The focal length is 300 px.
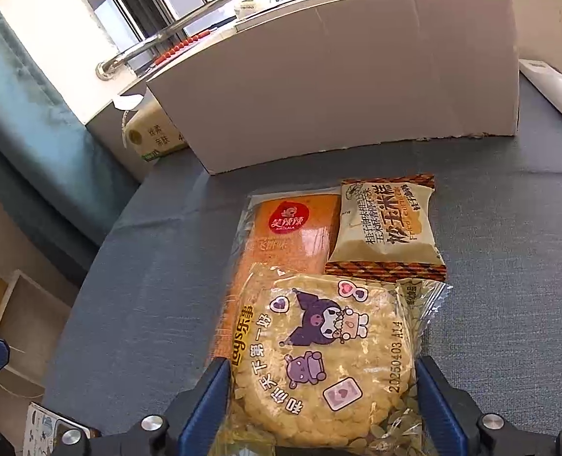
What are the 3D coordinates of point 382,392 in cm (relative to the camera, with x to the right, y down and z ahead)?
(3.4, 5.6, 8.9)

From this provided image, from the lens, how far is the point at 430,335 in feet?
0.37

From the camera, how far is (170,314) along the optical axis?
193 mm

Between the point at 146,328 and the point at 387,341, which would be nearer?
the point at 387,341

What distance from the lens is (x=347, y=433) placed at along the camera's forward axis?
83 mm

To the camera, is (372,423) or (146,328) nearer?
(372,423)

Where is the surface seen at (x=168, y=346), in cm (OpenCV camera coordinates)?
(-7.4, 7.2, 17.5)

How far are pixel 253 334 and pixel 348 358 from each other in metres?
0.04

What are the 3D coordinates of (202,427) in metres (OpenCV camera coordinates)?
(-0.025, 0.057, 0.074)

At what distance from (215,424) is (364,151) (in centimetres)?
20.4

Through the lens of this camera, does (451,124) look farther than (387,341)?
Yes

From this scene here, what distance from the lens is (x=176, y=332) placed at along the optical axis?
0.591 ft

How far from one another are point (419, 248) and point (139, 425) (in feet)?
0.42

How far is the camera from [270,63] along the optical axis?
0.634 ft

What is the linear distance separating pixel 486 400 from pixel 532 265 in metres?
0.07

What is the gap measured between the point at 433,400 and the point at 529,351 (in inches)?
2.29

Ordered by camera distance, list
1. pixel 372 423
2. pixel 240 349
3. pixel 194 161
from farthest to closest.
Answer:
1. pixel 194 161
2. pixel 240 349
3. pixel 372 423

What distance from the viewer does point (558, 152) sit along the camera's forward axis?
147mm

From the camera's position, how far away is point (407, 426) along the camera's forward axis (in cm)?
8.2

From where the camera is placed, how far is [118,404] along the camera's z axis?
16.2cm

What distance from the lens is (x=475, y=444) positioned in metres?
0.05

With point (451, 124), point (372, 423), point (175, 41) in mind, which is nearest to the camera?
point (372, 423)

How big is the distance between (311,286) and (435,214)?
8.8 centimetres
